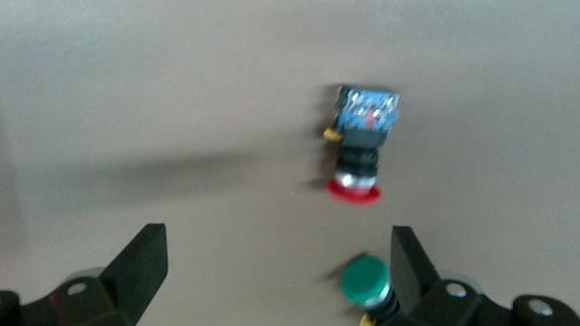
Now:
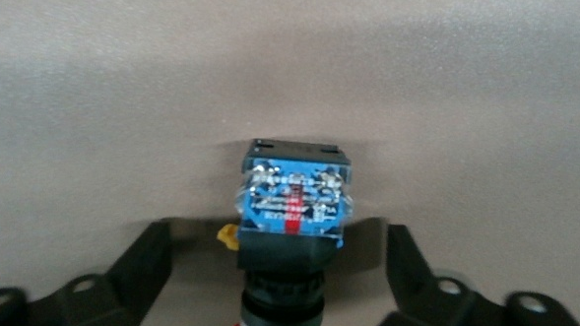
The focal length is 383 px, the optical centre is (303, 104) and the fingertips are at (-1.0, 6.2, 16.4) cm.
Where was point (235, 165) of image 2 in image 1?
[331, 97]
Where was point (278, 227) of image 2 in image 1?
[362, 125]
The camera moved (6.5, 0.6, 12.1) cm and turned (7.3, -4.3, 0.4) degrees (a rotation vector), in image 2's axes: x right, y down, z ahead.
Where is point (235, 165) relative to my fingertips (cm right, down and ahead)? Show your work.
Same point in image 1: (331, 97)
Lens distortion: small
With the camera's turn undone = (331, 97) rotated by (-7.3, 4.3, -0.4) degrees = (361, 146)
Parallax in x = 361 - 235 = 126 px
Pixels from centre = 361 - 303 = 58 px
Depth = (focal length · move right - pixels from centre · move ahead) / parallax = (383 · 6.5 - 58 · 12.1) / 126 = (2489.5 - 701.8) / 126 = 1787.7 / 126 = 14.2 cm
Right of the camera = (x - centre x) · depth / focal length = (235 - 303) · 14.2 / 383 = -2.5 cm
Down from the camera = (y - centre y) · depth / focal length = (165 - 104) · 14.2 / 383 = 2.3 cm
From the fingertips = (right, down, depth) - fingertips = (-2.5, 2.3, 14.2) - (-1.0, 6.2, 16.4) = (-1.5, -3.9, -2.2) cm
Between the fingers? no
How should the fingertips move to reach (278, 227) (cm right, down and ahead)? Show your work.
Same point in image 1: (362, 125)
Lens distortion: small
With the camera's turn undone = (362, 125) rotated by (-7.3, 4.3, -0.4) degrees = (393, 175)
Parallax in x = 393 - 278 = 115 px
Pixels from centre = 393 - 303 = 90 px
Depth = (focal length · move right - pixels from centre · move ahead) / parallax = (383 · 6.5 - 90 · 12.1) / 115 = (2489.5 - 1089) / 115 = 1400.5 / 115 = 12.2 cm
Right of the camera = (x - centre x) · depth / focal length = (278 - 303) · 12.2 / 383 = -0.8 cm
Down from the camera = (y - centre y) · depth / focal length = (227 - 104) · 12.2 / 383 = 3.9 cm
From the fingertips = (right, down, depth) - fingertips = (-0.8, 3.9, 12.2) - (-1.0, 6.2, 16.4) = (0.2, -2.3, -4.2) cm
Between the fingers? no
